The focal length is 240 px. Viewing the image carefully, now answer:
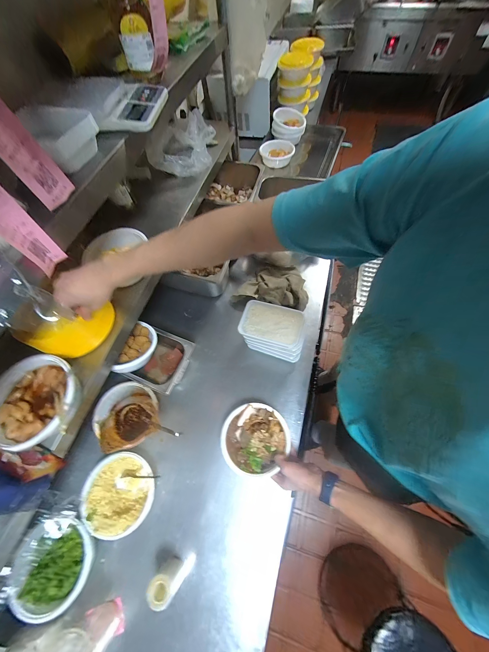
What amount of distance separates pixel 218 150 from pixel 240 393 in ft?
3.072

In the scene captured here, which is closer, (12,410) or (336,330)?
(12,410)

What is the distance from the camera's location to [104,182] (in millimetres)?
625

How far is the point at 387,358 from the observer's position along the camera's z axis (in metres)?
0.340

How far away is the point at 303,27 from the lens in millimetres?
1256

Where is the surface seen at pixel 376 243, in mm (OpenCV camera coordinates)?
(151, -94, 270)

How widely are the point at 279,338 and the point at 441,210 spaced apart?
46.4 centimetres

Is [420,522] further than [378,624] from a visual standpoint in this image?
No

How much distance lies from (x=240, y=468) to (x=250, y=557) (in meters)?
0.192

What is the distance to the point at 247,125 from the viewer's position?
3.748 ft

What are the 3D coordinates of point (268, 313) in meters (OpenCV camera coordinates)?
(0.068, -0.035, 0.655)

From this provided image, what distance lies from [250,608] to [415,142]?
837mm

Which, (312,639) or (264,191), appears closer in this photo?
(264,191)

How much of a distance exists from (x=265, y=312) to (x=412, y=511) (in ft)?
1.625

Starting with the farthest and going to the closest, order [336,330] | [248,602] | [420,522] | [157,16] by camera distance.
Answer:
[336,330] > [248,602] > [157,16] > [420,522]

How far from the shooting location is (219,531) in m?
0.569

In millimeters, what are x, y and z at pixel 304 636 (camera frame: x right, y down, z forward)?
(252, 1308, 990)

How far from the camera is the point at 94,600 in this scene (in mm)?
520

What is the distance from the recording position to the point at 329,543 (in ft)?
3.679

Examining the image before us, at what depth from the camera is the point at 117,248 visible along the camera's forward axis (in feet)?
1.978

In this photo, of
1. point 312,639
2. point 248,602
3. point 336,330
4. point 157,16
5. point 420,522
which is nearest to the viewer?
point 420,522

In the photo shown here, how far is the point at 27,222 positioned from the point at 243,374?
0.588 meters

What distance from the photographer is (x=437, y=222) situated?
0.639 feet
